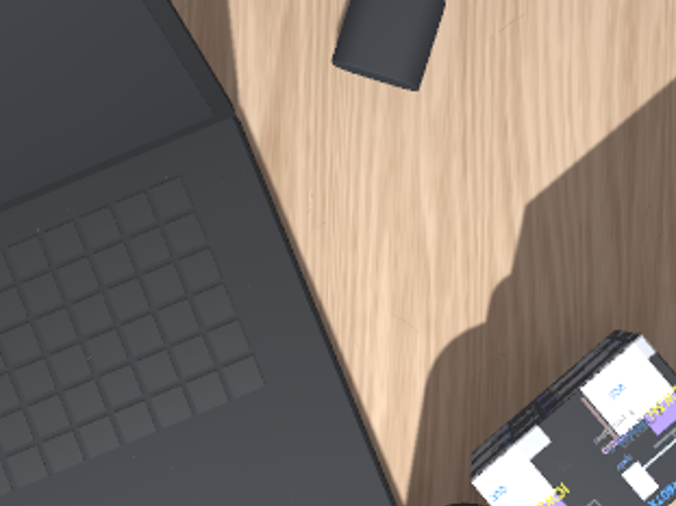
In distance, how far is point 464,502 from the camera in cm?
96.5

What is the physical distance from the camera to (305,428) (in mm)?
960

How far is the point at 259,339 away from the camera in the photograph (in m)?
0.963

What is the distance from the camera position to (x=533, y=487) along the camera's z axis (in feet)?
2.636

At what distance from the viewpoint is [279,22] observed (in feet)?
3.210
